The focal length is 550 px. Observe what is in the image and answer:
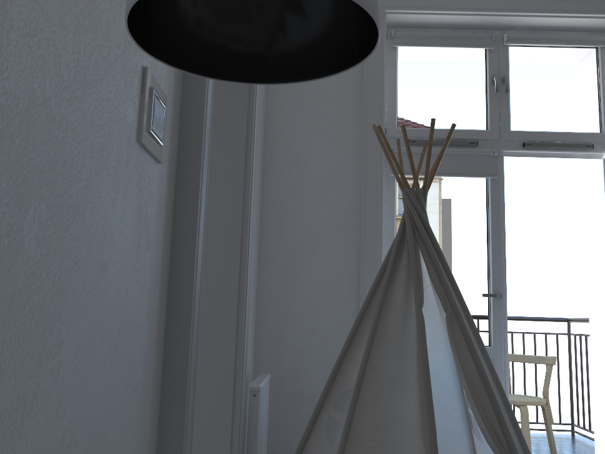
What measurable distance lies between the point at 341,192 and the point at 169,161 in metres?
1.80

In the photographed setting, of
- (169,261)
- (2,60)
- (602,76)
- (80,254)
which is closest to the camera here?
(2,60)

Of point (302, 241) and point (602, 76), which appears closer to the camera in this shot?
point (302, 241)

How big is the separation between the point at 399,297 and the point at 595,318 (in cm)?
174

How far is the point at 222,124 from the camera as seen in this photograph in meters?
2.03

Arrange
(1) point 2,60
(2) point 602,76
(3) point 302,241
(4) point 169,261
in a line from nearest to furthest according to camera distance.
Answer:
(1) point 2,60, (4) point 169,261, (3) point 302,241, (2) point 602,76

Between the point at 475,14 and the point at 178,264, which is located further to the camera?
the point at 475,14

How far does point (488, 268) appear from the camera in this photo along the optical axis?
2873 mm

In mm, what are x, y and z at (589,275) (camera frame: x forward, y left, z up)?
(3203, -1669, -282)

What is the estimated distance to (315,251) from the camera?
277cm

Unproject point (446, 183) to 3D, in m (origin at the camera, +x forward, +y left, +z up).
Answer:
(2.95, -0.77, 0.23)

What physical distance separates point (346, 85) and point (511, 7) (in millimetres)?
966

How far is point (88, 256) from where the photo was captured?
708 mm

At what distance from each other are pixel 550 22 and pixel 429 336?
75.8 inches

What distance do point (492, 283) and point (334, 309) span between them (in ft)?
2.76

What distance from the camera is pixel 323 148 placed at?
286cm

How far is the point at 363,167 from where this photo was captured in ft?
9.18

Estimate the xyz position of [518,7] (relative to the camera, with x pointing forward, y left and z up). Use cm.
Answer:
(292, -114, 115)

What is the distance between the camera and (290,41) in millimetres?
540

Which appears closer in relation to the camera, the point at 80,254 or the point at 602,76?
the point at 80,254

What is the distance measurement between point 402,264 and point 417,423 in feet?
1.87

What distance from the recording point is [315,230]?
279 cm

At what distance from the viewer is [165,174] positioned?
3.45 ft
